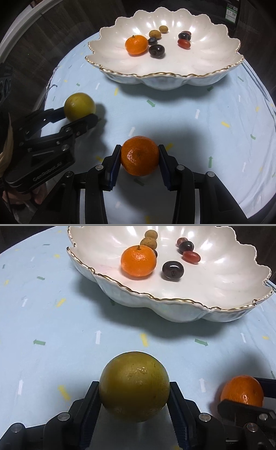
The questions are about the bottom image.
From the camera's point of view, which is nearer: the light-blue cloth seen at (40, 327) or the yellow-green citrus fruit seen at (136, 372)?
The yellow-green citrus fruit is closer.
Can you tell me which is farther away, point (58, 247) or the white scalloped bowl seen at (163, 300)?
Point (58, 247) is the more distant one.
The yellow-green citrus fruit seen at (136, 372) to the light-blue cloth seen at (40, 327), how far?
approx 13.8 cm
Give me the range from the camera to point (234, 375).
Roughly 16.6 cm.
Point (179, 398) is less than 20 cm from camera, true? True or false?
true
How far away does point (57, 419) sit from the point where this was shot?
I'd say 7.0 cm.
